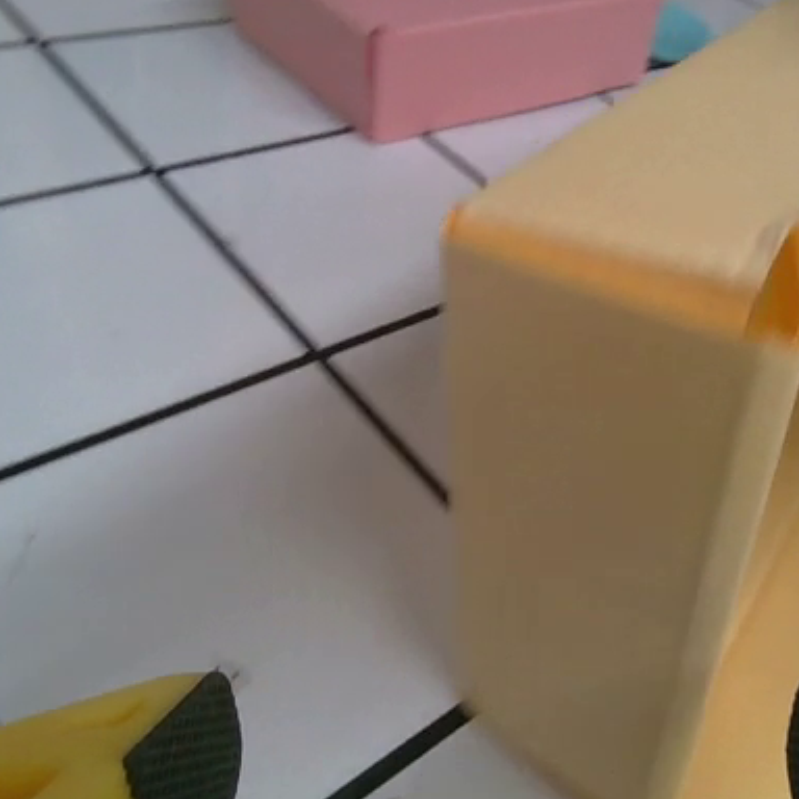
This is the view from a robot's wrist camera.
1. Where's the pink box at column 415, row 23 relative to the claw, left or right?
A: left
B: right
A
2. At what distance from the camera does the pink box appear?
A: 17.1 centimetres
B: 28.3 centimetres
B
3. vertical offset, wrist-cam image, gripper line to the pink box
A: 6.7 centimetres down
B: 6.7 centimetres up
B
